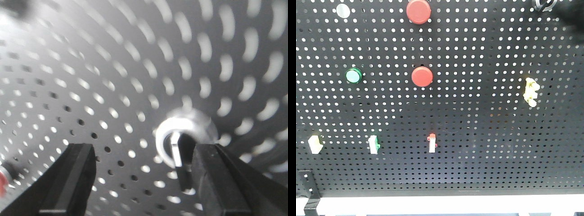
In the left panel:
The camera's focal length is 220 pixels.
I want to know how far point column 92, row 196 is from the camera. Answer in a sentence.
Point column 92, row 196 lies at roughly 217 mm from the camera.
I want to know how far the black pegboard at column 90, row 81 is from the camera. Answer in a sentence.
The black pegboard at column 90, row 81 lies at roughly 168 mm from the camera.
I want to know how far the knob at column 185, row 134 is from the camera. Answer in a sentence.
The knob at column 185, row 134 lies at roughly 135 mm from the camera.
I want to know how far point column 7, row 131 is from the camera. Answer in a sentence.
Point column 7, row 131 lies at roughly 241 mm from the camera.
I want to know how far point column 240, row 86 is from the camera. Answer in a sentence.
Point column 240, row 86 lies at roughly 126 mm from the camera.
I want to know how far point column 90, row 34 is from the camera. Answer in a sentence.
Point column 90, row 34 lies at roughly 154 mm from the camera.
